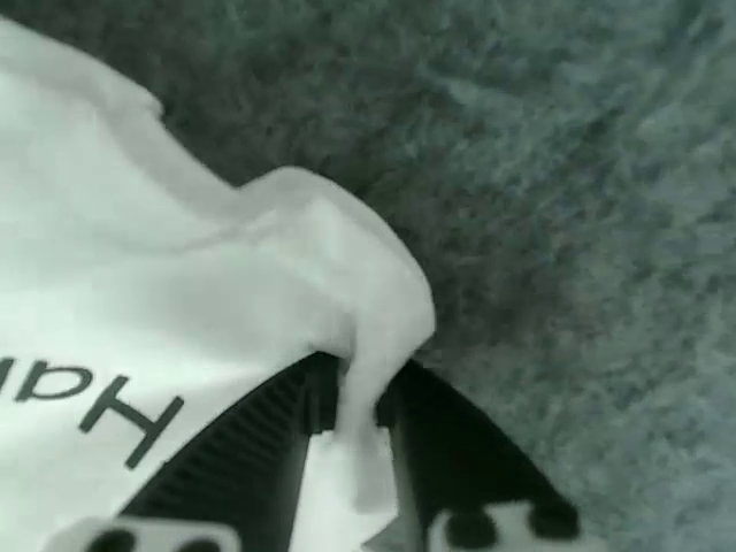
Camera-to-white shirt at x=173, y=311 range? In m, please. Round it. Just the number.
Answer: 0.11
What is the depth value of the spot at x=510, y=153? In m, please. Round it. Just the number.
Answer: 0.10
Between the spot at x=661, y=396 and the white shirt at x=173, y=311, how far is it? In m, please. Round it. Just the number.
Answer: 0.12
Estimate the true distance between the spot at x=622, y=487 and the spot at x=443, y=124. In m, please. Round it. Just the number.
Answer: 0.12
